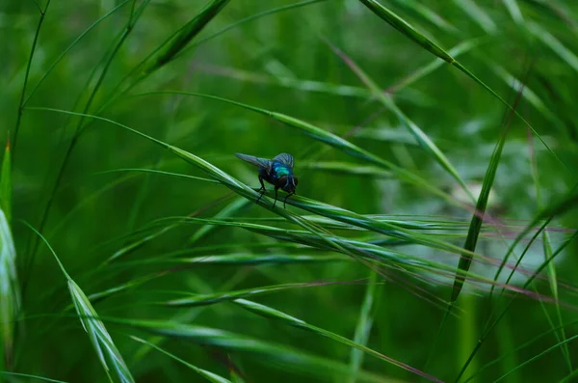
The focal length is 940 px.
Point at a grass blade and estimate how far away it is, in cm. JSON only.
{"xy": [405, 121], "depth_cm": 15.1}
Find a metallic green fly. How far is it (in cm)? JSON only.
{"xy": [275, 173], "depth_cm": 12.9}
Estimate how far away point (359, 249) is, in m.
0.119
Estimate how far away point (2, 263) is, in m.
0.118
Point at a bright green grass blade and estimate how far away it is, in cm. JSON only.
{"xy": [293, 201], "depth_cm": 12.5}
